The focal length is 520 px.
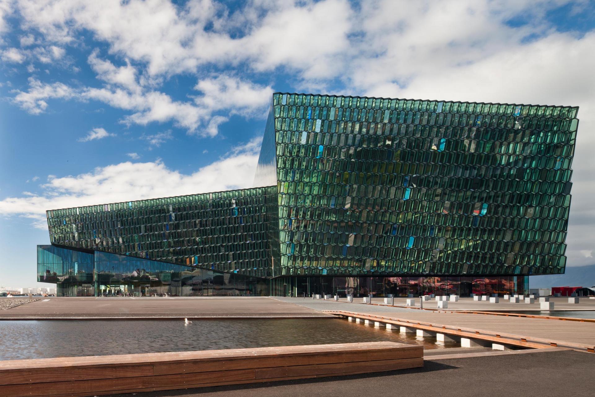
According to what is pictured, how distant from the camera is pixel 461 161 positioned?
231ft

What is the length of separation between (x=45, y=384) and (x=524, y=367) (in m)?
8.26

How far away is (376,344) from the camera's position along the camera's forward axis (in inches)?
414

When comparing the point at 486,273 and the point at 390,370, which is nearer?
the point at 390,370

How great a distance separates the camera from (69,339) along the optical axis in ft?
63.7

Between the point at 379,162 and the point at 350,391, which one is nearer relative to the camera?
the point at 350,391

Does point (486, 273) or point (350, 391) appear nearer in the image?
point (350, 391)

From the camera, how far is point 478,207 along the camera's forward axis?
71.1m

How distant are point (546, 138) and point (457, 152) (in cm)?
1299

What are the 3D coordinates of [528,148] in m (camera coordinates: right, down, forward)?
(31.56, -6.83, 71.56)

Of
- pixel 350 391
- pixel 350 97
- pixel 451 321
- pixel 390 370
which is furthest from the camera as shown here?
pixel 350 97

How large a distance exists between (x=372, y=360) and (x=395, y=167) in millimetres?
60858

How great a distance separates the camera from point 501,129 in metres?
71.2

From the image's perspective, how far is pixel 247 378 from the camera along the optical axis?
8641 millimetres

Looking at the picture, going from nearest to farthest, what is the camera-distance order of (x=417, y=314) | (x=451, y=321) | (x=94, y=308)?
(x=451, y=321) → (x=417, y=314) → (x=94, y=308)

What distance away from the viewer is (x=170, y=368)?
8.19 metres

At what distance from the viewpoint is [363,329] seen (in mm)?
22625

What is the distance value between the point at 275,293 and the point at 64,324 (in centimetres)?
5419

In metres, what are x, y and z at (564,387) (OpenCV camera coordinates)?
(4.18, 2.95, 8.20)

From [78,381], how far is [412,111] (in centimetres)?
6581

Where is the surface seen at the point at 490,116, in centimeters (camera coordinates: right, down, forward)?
(2622, -1110, 7131)

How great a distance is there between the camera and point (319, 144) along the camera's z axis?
220 ft

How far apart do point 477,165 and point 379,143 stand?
14140 millimetres
